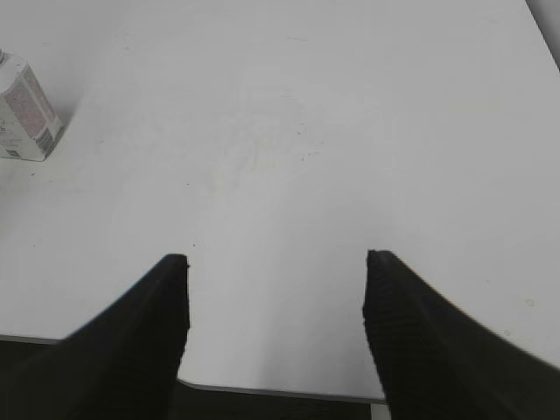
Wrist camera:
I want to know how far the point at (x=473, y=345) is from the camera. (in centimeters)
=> 7.5 cm
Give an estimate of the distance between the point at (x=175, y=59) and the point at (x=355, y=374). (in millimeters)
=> 417 mm
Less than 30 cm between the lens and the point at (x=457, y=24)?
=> no
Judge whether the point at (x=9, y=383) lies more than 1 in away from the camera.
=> yes
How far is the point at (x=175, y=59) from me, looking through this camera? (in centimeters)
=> 53.7 cm
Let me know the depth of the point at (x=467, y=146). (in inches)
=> 17.5 in
